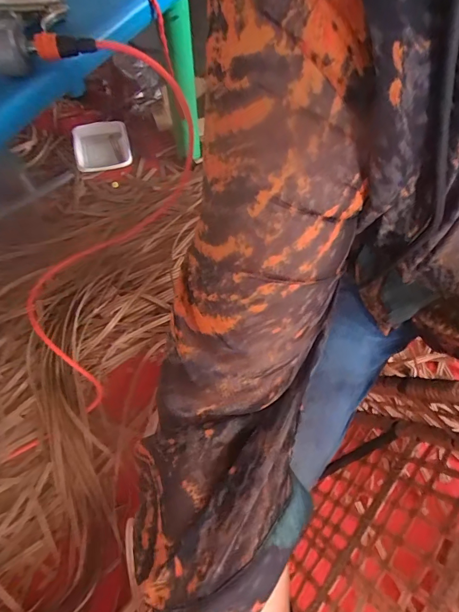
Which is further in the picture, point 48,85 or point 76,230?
point 76,230

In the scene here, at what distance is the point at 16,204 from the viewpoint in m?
0.923

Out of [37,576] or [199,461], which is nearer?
[199,461]

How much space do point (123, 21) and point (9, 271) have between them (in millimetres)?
613

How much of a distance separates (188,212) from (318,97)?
31.32 inches

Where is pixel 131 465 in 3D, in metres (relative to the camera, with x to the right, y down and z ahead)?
(-0.198, 0.324, 0.771)

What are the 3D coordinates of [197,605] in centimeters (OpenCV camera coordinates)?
(-1.5, 14.4, 18.3)

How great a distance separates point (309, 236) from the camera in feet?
0.552

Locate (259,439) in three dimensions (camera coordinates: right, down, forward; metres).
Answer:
(0.016, 0.070, 0.200)

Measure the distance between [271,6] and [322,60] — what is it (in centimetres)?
2.5

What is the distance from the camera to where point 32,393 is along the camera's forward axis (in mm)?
789

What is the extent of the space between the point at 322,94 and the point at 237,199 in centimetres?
5.1

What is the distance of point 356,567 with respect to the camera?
1.682 feet

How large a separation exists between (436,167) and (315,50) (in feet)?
0.244

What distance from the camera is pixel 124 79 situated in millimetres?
1048

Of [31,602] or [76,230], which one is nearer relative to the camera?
[31,602]

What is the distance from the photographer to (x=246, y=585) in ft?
0.614

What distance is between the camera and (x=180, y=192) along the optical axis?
956 millimetres

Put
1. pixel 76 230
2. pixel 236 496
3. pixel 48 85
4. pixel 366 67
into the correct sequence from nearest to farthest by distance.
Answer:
pixel 366 67 → pixel 236 496 → pixel 48 85 → pixel 76 230

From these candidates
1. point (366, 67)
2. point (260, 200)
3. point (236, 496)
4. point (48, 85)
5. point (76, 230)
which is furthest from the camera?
point (76, 230)

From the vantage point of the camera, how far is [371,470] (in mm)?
630

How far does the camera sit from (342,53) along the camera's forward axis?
0.130 m

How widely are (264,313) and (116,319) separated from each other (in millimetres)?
709
